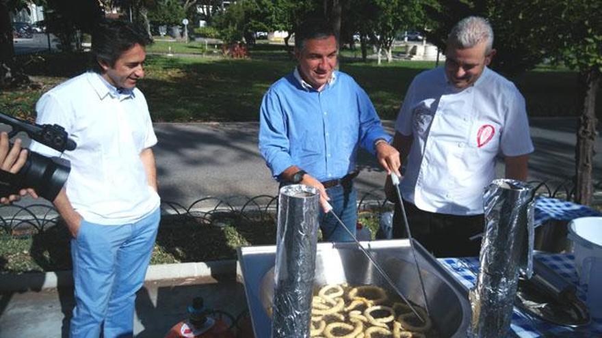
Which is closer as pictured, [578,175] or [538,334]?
[538,334]

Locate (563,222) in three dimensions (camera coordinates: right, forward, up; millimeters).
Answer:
(1545, 2736, -318)

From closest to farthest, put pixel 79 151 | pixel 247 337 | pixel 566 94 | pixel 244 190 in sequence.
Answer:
pixel 79 151
pixel 247 337
pixel 244 190
pixel 566 94

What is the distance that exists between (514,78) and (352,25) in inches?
424

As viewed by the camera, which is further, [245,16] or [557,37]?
[245,16]

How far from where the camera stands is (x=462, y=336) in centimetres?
124

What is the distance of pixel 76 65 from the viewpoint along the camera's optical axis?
17.5 metres

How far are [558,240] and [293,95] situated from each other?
70.4 inches

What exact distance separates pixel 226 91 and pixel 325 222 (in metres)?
10.3

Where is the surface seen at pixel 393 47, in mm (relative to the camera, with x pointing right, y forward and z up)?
(8024, 40219, 10541)

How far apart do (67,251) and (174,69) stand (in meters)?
14.5

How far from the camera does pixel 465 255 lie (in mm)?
2375

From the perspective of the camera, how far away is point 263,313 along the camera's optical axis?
1.31 m

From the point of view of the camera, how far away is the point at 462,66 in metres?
2.01

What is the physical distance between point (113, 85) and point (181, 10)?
49107 mm

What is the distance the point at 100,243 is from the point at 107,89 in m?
0.67

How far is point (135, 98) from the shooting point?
7.10ft

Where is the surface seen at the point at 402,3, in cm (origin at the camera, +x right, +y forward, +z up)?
(523, 2391, 852)

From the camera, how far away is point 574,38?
3.21 meters

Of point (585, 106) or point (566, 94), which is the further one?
point (566, 94)

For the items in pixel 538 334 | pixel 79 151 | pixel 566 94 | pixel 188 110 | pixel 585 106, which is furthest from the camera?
pixel 566 94

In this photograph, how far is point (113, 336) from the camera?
232 centimetres

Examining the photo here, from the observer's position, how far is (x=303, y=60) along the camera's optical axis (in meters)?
2.21
